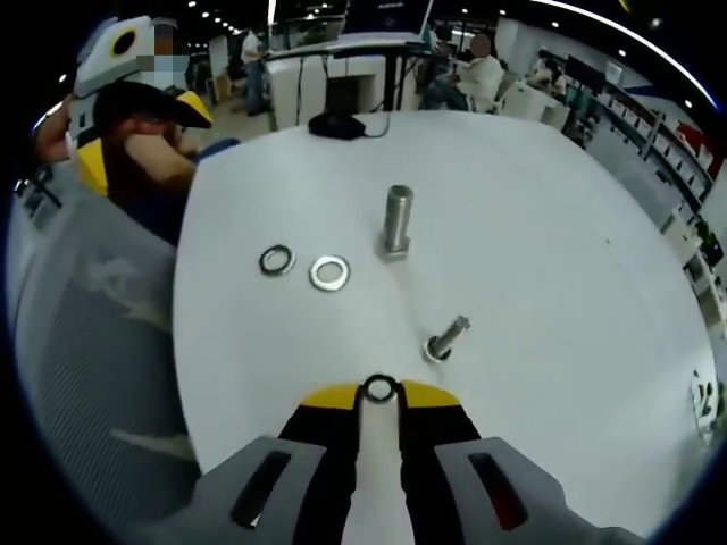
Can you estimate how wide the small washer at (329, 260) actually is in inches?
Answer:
1.3
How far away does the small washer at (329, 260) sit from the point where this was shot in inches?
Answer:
8.4
